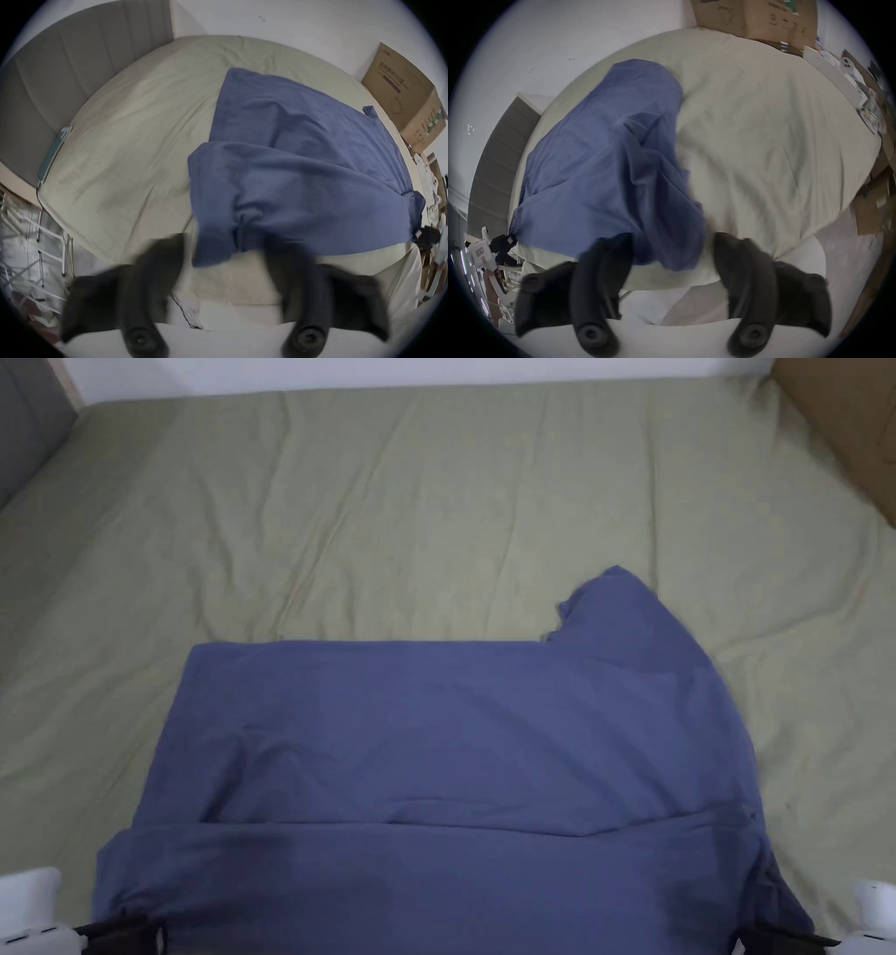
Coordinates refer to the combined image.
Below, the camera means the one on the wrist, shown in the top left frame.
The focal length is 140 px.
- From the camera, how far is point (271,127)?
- I'd say 8 inches.
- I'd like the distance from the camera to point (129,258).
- I'd say 4 inches.
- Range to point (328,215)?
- Roughly 6 inches.
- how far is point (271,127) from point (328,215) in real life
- About 6 inches apart.
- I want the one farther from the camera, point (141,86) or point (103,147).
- Point (141,86) sits farther back.
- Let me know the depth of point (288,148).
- 7 inches.
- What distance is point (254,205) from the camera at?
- About 6 inches.
